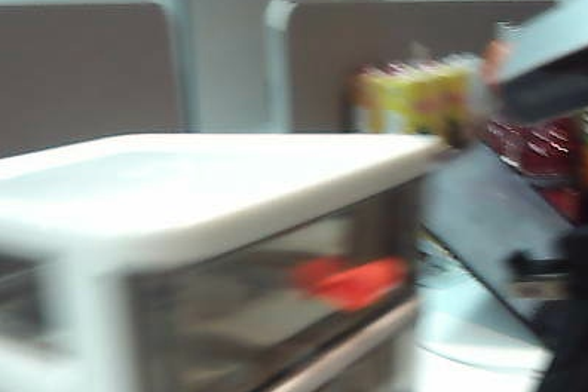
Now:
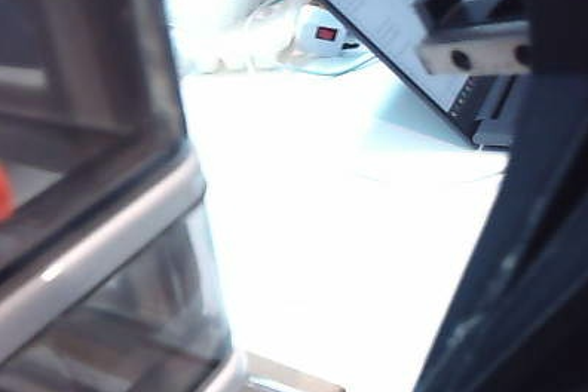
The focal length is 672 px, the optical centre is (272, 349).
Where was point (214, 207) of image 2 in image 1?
hidden
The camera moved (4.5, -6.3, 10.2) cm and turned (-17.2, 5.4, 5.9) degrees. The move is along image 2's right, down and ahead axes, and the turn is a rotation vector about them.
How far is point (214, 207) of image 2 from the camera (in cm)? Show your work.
Same point in image 1: hidden, so can't triangulate
Depth ≈ 51.0 cm
